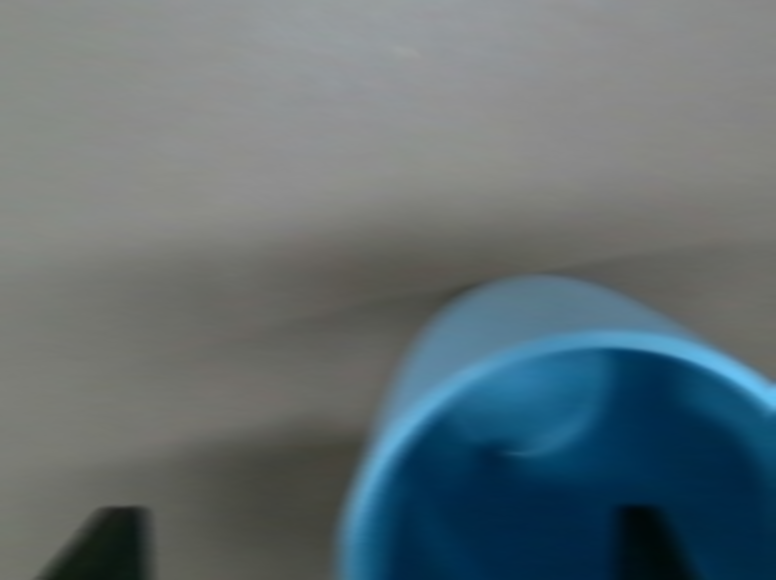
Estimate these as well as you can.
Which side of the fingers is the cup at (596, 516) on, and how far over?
5.2 centimeters to the right.

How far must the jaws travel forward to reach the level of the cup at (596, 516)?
4.7 centimeters.

